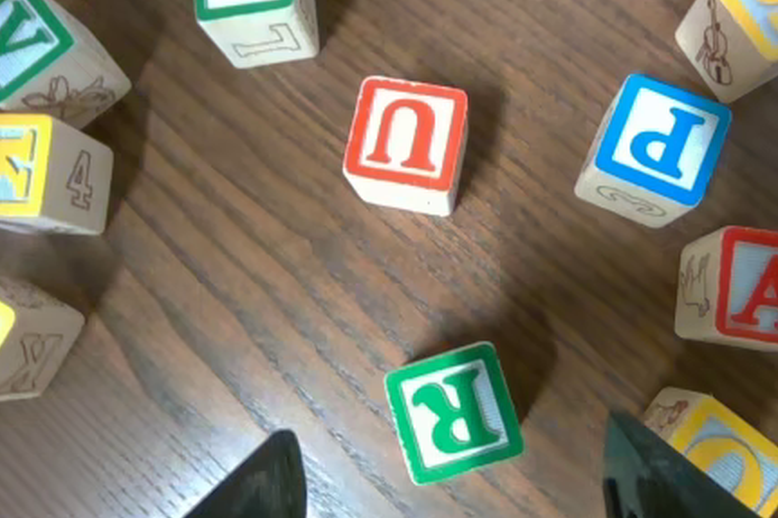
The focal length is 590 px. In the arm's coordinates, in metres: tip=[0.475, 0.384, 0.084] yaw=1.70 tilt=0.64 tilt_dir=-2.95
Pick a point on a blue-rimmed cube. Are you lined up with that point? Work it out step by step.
Blue-rimmed cube: at (652, 159)
Where the gripper would land if lowered vertically: (446, 441)
Error right in the picture ≈ 0.055 m
Error up in the picture ≈ 0.074 m
Picture right, in the arm's axes = (cos(yaw), sin(yaw)) = (cos(1.70), sin(1.70)) = (-0.129, 0.992)
Picture up, in the arm's axes = (-sin(yaw), cos(yaw)) = (-0.992, -0.129)
Move = error right * picture right + error up * picture up = 0.055 * (-0.129, 0.992) + 0.074 * (-0.992, -0.129) = (-0.081, 0.045) m
New position = tip + move = (0.475, 0.384) + (-0.081, 0.045) = (0.394, 0.429) m
Distance to move = sqrt((-0.081)^2 + 0.045^2) = 0.093 m
Lined up (within 0.02 m)? 0.093 >= 0.02, so no
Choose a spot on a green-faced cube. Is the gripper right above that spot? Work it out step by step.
Green-faced cube: at (42, 69)
Where the gripper would land if lowered vertically: (446, 441)
Error right in the picture ≈ -0.118 m
Error up in the picture ≈ 0.103 m
Picture right, in the arm's axes = (cos(yaw), sin(yaw)) = (cos(1.70), sin(1.70)) = (-0.129, 0.992)
Picture up, in the arm's axes = (-sin(yaw), cos(yaw)) = (-0.992, -0.129)
Move = error right * picture right + error up * picture up = -0.118 * (-0.129, 0.992) + 0.103 * (-0.992, -0.129) = (-0.087, -0.130) m
New position = tip + move = (0.475, 0.384) + (-0.087, -0.130) = (0.388, 0.254) m
Distance to move = sqrt((-0.087)^2 + (-0.130)^2) = 0.156 m
Lined up (within 0.02 m)? 0.156 >= 0.02, so no
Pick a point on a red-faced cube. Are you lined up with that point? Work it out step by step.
Red-faced cube: at (757, 273)
Where the gripper would land if lowered vertically: (446, 441)
Error right in the picture ≈ 0.080 m
Error up in the picture ≈ 0.043 m
Picture right, in the arm's axes = (cos(yaw), sin(yaw)) = (cos(1.70), sin(1.70)) = (-0.129, 0.992)
Picture up, in the arm's axes = (-sin(yaw), cos(yaw)) = (-0.992, -0.129)
Move = error right * picture right + error up * picture up = 0.080 * (-0.129, 0.992) + 0.043 * (-0.992, -0.129) = (-0.053, 0.074) m
New position = tip + move = (0.475, 0.384) + (-0.053, 0.074) = (0.422, 0.458) m
Distance to move = sqrt((-0.053)^2 + 0.074^2) = 0.091 m
Lined up (within 0.02 m)? 0.091 >= 0.02, so no
